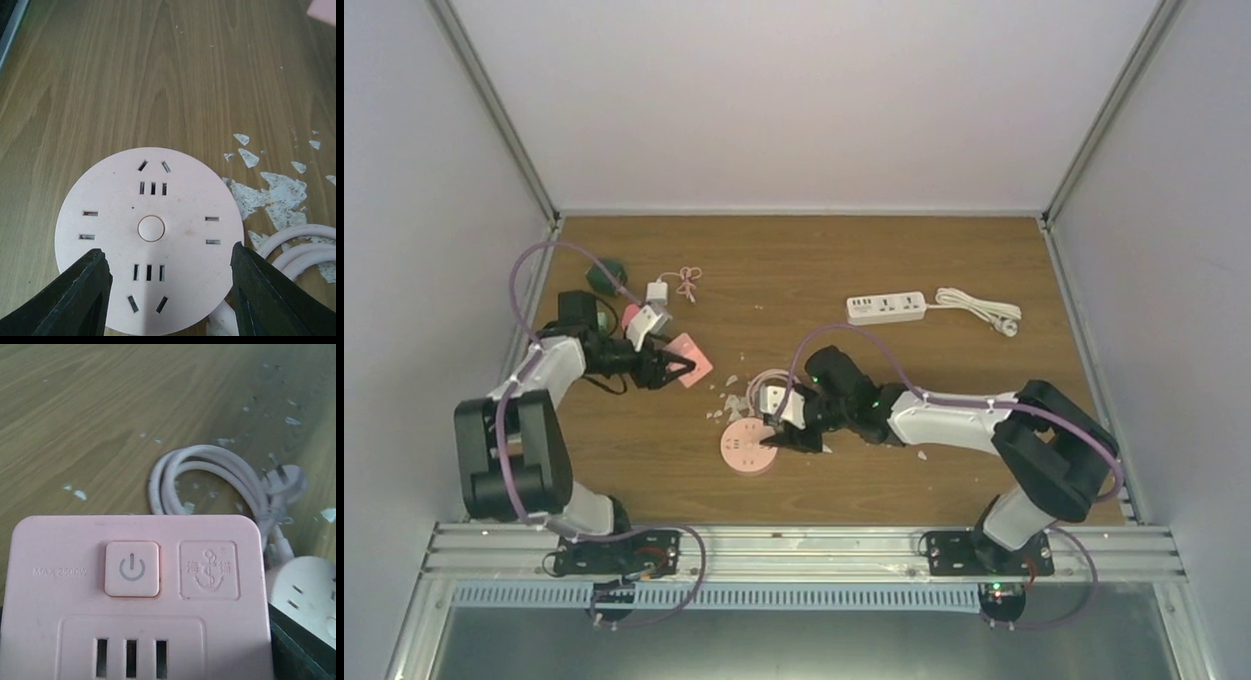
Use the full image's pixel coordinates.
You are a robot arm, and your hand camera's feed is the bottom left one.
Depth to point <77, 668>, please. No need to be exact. around 68 mm
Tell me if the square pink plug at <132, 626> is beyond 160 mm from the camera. no
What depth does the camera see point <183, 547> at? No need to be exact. around 76 mm
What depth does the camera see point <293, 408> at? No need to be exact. around 402 mm
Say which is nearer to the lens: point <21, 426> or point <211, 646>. point <211, 646>
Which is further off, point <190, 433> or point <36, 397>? point <190, 433>
